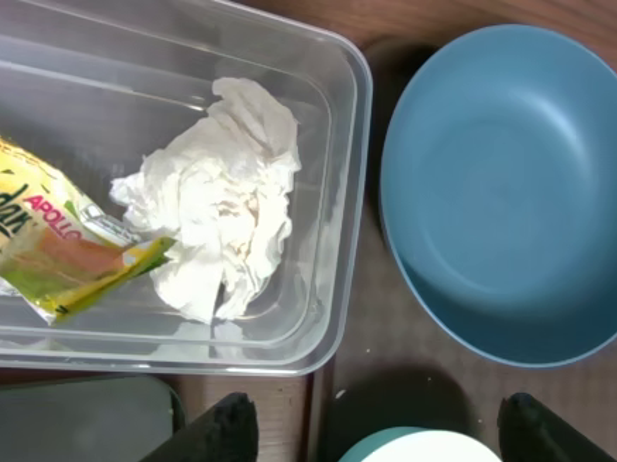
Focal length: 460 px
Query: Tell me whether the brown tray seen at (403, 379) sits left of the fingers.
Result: no
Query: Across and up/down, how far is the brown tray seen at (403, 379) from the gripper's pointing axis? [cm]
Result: right 1.7cm; down 12.4cm
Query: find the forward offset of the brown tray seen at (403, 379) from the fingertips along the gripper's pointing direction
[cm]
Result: ~15.3cm
